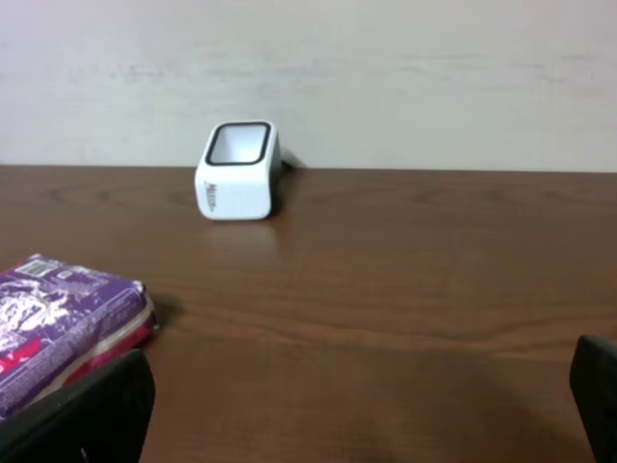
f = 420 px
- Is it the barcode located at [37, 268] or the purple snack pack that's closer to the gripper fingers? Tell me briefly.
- Nearer: the purple snack pack
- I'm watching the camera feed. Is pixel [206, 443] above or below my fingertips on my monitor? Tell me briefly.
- Pixel [206, 443] appears below the fingertips in the shot.
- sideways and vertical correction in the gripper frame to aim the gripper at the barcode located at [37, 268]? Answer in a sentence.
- Shift 25.5 cm left and 9.6 cm down.
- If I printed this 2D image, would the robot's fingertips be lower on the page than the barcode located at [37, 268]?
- Yes.
